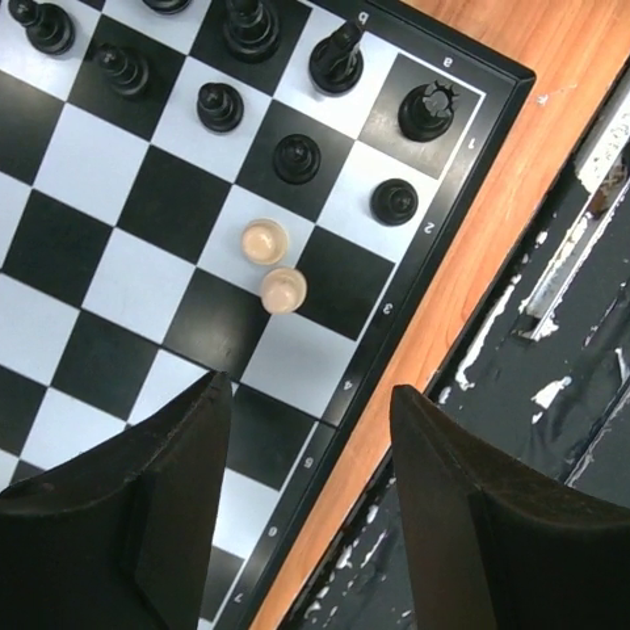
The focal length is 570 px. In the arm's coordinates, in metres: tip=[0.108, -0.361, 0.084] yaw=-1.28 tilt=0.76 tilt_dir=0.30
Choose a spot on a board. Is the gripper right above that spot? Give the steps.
Board: pixel (0, 278)
Spot straight below the gripper: (312, 353)
Error right in the image ≈ -0.112 m
Error up in the image ≈ 0.025 m
Image right, in the arm's axes = (cos(yaw), sin(yaw)) = (cos(-1.28), sin(-1.28)) = (0.287, -0.958)
Image up, in the arm's axes = (-sin(yaw), cos(yaw)) = (0.958, 0.287)
Move = error right × image right + error up × image up = -0.112 × (0.287, -0.958) + 0.025 × (0.958, 0.287) = (-0.008, 0.114) m
Goal = tip + move = (0.108, -0.361) + (-0.008, 0.114) = (0.100, -0.247) m
Length of the move = √((-0.008)² + 0.114²) = 0.114 m
Lined up (within 0.02 m)? 0.114 ≥ 0.02, so no
